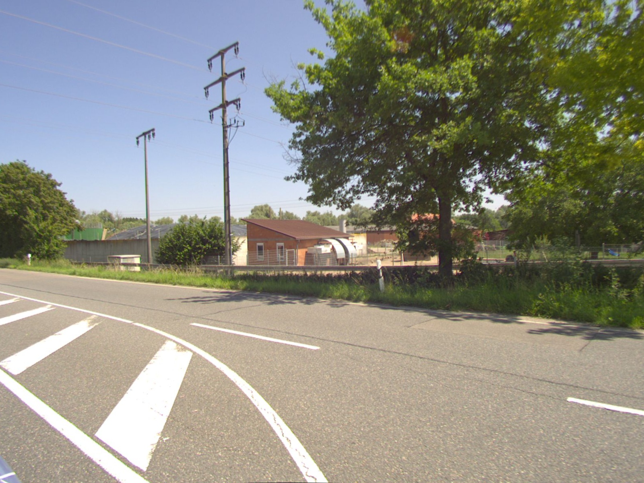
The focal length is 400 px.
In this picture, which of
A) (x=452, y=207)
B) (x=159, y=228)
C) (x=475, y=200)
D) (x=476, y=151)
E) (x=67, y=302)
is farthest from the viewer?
(x=159, y=228)

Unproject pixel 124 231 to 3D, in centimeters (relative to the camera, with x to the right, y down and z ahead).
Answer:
(-2897, -139, 5708)

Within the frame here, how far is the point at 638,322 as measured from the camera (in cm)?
719

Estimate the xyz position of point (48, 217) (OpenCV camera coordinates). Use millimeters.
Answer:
(-21833, -1818, 30602)

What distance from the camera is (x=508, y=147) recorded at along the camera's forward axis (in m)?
13.3

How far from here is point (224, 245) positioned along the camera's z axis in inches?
1153

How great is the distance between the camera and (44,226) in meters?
31.6

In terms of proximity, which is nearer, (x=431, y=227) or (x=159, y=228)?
(x=431, y=227)

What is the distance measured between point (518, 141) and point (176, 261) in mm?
25242

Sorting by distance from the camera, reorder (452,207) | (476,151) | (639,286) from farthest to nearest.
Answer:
(452,207)
(476,151)
(639,286)

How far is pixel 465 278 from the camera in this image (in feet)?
39.6

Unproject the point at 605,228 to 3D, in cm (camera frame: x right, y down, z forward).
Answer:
(2102, -91, 3149)

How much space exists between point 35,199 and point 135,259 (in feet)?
34.4

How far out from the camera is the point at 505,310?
859 centimetres

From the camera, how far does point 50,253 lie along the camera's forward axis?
30268mm

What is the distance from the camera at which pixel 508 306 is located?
863cm

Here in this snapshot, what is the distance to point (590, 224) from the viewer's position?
33.4 meters

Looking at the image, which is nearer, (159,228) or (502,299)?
(502,299)

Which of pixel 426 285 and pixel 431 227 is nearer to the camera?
pixel 426 285

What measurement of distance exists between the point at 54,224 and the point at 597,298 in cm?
3744

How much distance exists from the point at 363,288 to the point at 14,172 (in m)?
36.4

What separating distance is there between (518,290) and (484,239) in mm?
5301

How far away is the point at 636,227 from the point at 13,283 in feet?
132
